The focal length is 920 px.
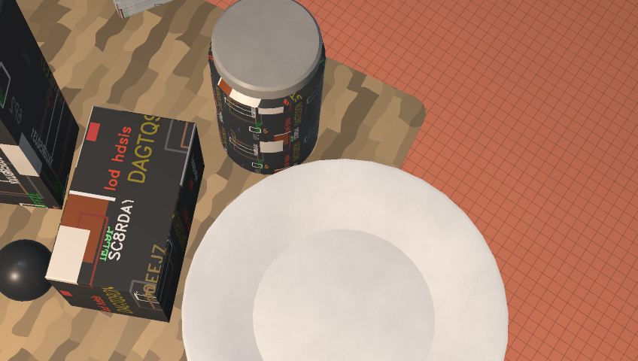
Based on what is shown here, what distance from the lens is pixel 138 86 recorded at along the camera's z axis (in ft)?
2.344

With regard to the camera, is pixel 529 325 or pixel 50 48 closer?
pixel 529 325

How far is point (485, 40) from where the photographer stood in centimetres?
74.3

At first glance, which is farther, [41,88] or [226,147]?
[226,147]

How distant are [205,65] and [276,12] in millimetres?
157

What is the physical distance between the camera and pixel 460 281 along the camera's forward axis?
65.7 centimetres

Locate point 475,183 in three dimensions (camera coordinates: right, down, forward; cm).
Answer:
(11.8, 0.2, 70.0)

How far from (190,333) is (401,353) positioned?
0.482 feet

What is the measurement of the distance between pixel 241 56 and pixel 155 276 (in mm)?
148

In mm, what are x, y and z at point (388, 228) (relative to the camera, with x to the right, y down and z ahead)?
(51, 35, 675)

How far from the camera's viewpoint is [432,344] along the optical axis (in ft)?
2.127

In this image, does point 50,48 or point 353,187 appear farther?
point 50,48

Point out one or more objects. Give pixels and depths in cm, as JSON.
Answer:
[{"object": "ball", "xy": [24, 270], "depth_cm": 61.7}, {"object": "box", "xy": [128, 214], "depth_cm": 59.3}, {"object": "jar", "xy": [267, 83], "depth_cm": 56.2}]

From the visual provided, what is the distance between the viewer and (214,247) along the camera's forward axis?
651mm

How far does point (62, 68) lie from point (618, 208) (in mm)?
440

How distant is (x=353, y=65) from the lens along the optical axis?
0.731 meters

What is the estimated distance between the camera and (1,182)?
63.1cm

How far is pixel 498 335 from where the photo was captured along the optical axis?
2.086 ft
